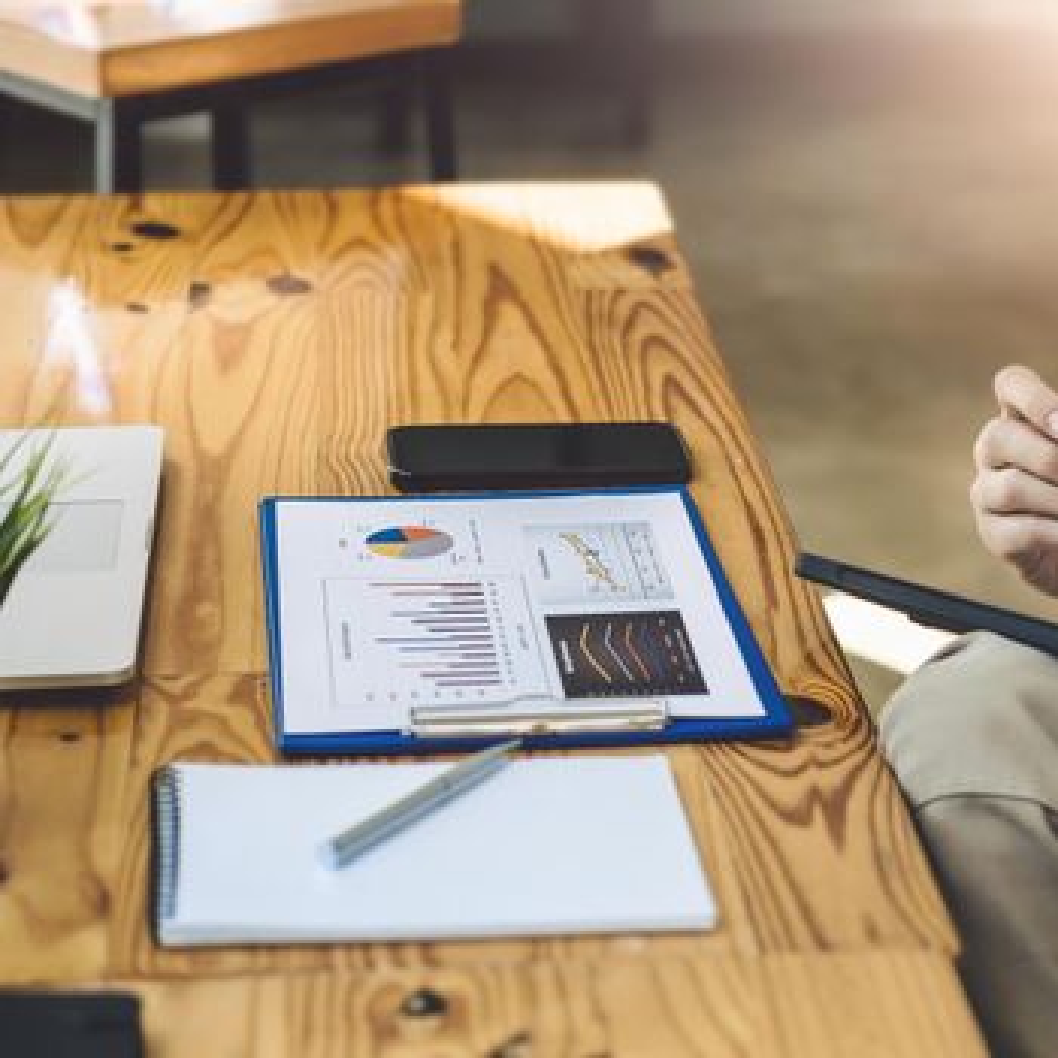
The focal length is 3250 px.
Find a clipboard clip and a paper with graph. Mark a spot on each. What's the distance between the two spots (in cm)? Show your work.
Clipboard clip: at (539, 717), depth ≈ 143.0 cm
Paper with graph: at (497, 609), depth ≈ 152.3 cm
Offset across the image ≈ 5.3 cm
Depth offset = 152.3 − 143.0 = 9.3 cm
Straight-line distance = √(offset across the image² + depth offset²) = √(5.3² + 9.3²) = 10.7 cm
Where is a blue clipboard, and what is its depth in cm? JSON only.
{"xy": [563, 739], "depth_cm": 142.7}
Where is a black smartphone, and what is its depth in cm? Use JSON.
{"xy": [533, 457], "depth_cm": 169.9}
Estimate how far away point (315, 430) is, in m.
1.737
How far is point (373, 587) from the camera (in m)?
1.534
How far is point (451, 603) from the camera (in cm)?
152.3
